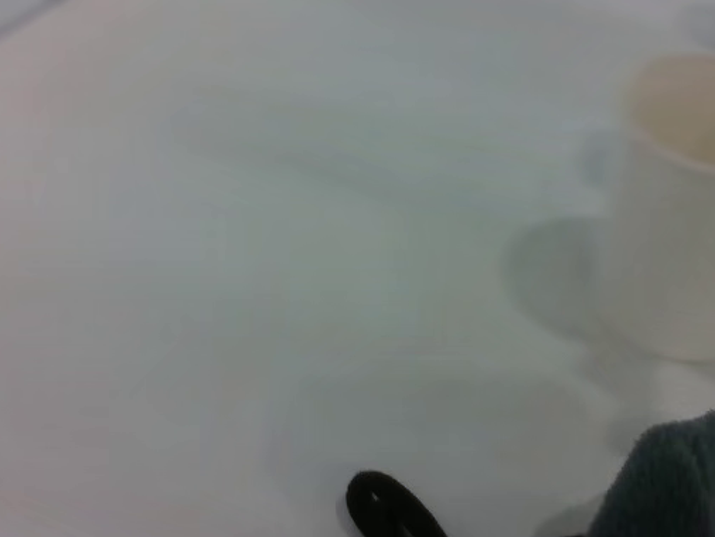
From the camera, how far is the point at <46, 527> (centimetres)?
23.3 cm
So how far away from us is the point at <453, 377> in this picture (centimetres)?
28.0 cm
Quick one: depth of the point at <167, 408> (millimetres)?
265 mm
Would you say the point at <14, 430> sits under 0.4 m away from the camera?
yes
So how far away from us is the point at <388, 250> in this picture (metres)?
0.326 m
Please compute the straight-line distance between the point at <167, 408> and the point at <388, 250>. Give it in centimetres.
10.6 cm
